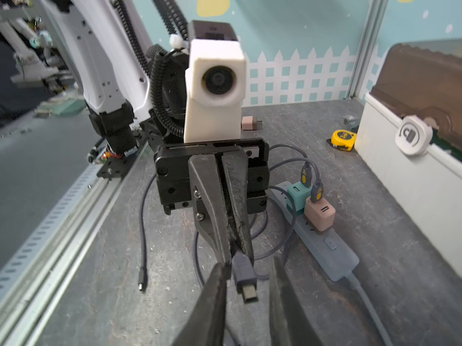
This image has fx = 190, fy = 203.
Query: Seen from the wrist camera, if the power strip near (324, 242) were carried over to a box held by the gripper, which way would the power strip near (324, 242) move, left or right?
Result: left
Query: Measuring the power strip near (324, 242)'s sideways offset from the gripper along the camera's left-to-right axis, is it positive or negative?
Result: positive
